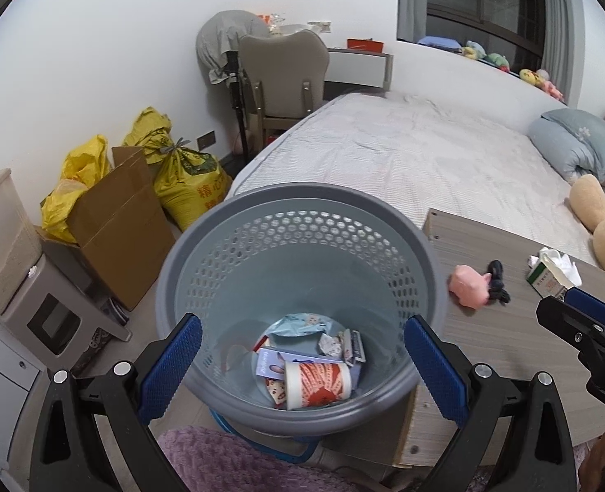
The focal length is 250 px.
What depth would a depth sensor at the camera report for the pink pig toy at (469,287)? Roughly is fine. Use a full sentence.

The camera depth at the pink pig toy at (469,287) is 20 centimeters.

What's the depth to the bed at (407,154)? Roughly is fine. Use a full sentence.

From the lens, the bed at (407,154) is about 66 centimeters away.

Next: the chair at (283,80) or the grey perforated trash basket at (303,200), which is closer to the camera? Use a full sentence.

Between the grey perforated trash basket at (303,200) and the chair at (283,80), the nearer to the camera turns out to be the grey perforated trash basket.

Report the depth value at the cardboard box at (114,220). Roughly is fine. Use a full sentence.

The cardboard box at (114,220) lies at roughly 70 centimeters from the camera.

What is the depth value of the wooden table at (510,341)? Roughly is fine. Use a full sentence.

Looking through the camera, the wooden table at (510,341) is about 18 centimeters away.

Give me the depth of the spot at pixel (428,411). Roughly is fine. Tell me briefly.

The spot at pixel (428,411) sits 15 centimeters from the camera.

